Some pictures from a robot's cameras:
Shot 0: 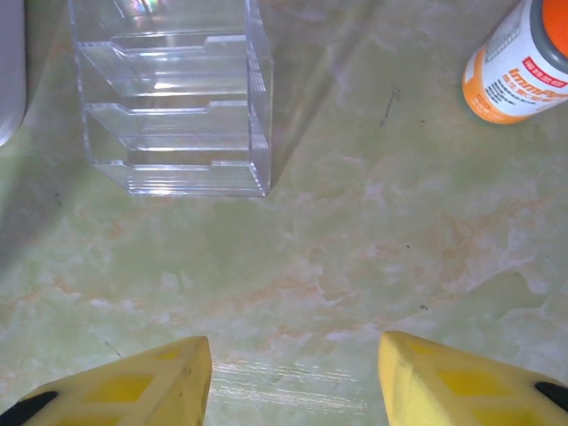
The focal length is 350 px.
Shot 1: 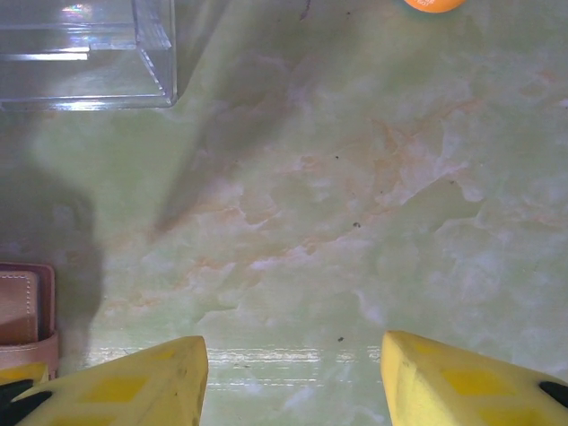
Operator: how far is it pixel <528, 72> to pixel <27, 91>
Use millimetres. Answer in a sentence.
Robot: In the real scene, pixel <528, 72> and pixel <27, 91> are separated by 295 millimeters, point to point.
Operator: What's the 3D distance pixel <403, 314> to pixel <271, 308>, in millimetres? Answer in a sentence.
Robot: The actual distance between pixel <403, 314> and pixel <271, 308> is close to 81 millimeters.
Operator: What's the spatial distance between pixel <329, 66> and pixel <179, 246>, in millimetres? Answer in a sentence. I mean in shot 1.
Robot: The real-world distance between pixel <329, 66> and pixel <179, 246> is approximately 138 millimeters.
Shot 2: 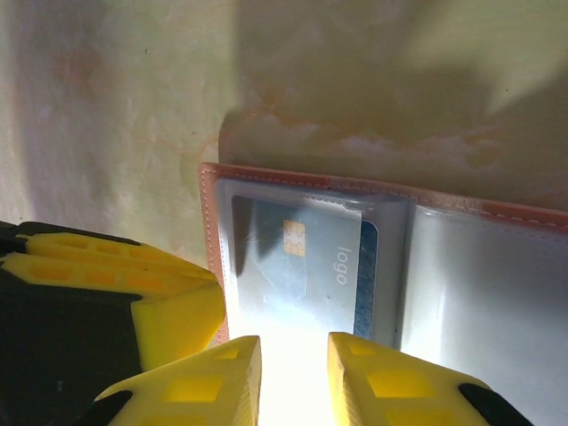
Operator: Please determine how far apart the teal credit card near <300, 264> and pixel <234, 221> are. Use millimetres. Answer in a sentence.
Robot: Measured point to point, the teal credit card near <300, 264> and pixel <234, 221> are 31 millimeters apart.
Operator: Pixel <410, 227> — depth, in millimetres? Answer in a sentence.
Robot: Seen from the camera, pixel <410, 227> lies at a depth of 93 millimeters.
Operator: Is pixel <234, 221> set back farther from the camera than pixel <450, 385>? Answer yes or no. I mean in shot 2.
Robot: Yes.
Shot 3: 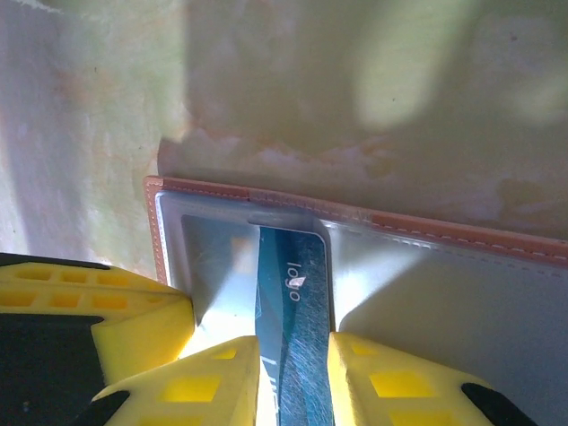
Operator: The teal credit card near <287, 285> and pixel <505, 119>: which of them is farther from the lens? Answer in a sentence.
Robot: Between pixel <505, 119> and the teal credit card near <287, 285>, the one that lies farther from the camera is the teal credit card near <287, 285>.
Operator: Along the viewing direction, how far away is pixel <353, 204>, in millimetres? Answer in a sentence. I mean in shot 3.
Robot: The distance between the lens and pixel <353, 204> is 88 millimeters.
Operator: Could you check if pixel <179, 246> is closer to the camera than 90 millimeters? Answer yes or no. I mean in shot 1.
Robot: No.
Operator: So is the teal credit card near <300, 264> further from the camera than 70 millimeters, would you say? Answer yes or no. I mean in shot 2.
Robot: Yes.
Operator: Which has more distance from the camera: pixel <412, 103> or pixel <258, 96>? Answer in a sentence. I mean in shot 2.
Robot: As for pixel <258, 96> and pixel <412, 103>, the farther away is pixel <258, 96>.
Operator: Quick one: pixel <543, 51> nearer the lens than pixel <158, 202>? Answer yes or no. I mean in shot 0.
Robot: Yes.
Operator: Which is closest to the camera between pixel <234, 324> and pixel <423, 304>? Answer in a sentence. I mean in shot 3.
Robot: Of pixel <234, 324> and pixel <423, 304>, the camera is closer to pixel <423, 304>.
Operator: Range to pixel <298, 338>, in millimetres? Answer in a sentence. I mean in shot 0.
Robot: Measured from the camera, pixel <298, 338> is 242 millimeters away.
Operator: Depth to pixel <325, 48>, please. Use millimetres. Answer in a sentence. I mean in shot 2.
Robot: Pixel <325, 48> is at a depth of 101 millimeters.
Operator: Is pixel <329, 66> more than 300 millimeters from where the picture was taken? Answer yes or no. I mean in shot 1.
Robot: No.
